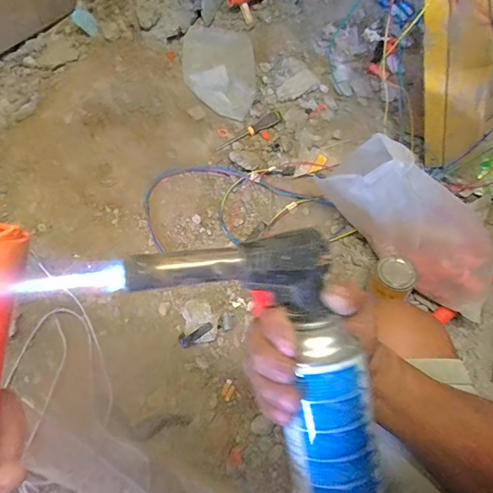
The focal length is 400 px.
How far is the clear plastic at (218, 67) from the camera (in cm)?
112.1
